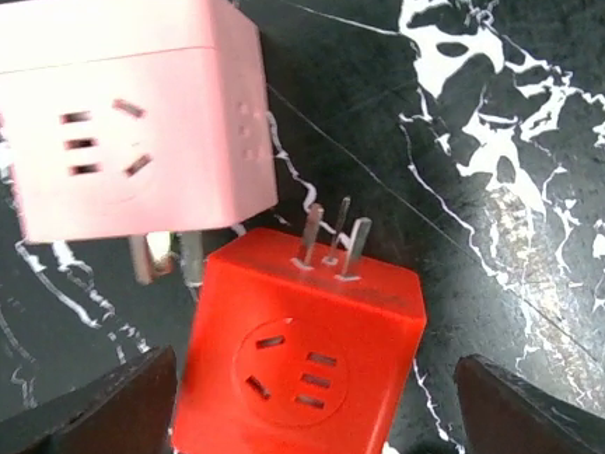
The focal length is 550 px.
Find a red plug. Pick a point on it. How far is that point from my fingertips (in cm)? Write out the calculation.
Where the fingertips would meet: pixel (317, 360), depth ~ 14.9 cm
Red plug: pixel (301, 348), depth ~ 14.1 cm
Ahead = object depth - fingertip depth = 14.1 - 14.9 = -0.8 cm
Right of the fingertips ~ -0.4 cm
Down from the fingertips ~ -0.4 cm
Straight-line distance = sqrt(ahead**2 + right**2 + down**2) = sqrt((-0.8)**2 + (-0.4)**2 + (-0.4)**2) = 1.0 cm
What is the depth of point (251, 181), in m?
0.158
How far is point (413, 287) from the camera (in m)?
0.163
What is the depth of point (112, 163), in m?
0.135
